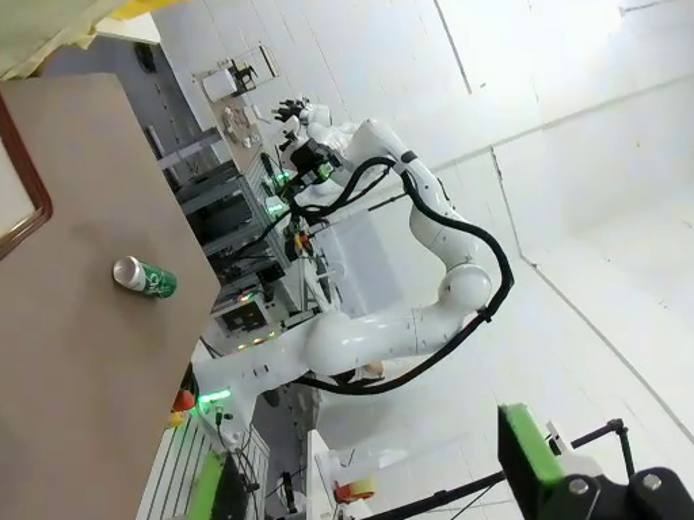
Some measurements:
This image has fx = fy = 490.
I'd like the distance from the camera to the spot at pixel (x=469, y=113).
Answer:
Roughly 4.207 metres.
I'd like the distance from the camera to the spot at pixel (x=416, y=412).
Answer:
Roughly 3.684 metres.
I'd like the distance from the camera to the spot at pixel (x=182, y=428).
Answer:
Roughly 0.966 metres.
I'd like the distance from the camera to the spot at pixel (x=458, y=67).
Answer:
Roughly 4.042 metres.
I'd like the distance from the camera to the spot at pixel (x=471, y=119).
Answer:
Roughly 4.234 metres.
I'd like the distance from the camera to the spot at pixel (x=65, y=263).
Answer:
Roughly 0.620 metres.
